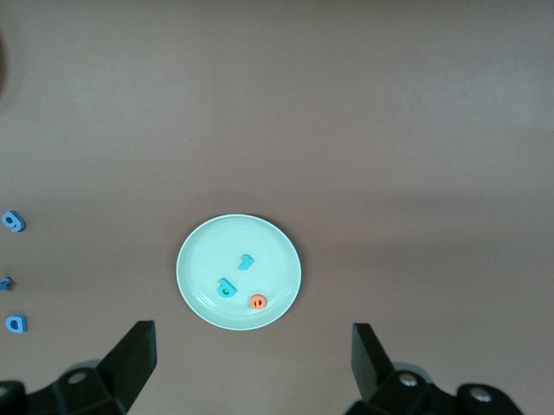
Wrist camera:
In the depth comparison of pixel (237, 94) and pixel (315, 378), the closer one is pixel (237, 94).
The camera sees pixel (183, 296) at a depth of 53.8 cm.
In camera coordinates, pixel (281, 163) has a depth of 51.7 cm.
